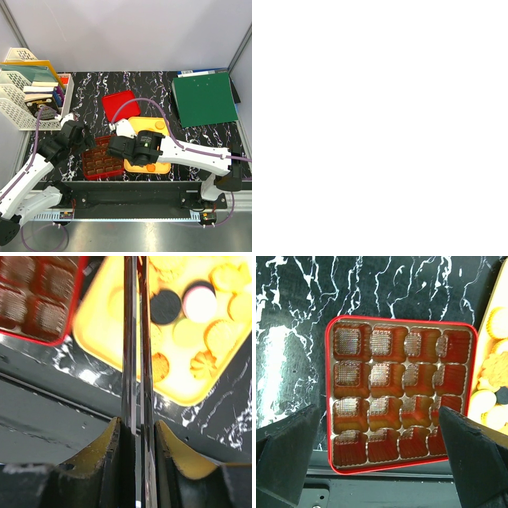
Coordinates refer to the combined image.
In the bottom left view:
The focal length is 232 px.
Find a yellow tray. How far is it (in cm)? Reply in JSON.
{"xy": [186, 399], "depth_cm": 36.4}
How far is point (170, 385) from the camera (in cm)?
35.2
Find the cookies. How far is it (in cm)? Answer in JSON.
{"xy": [210, 303], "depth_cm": 30.6}
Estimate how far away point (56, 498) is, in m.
0.04
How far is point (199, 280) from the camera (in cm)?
30.1
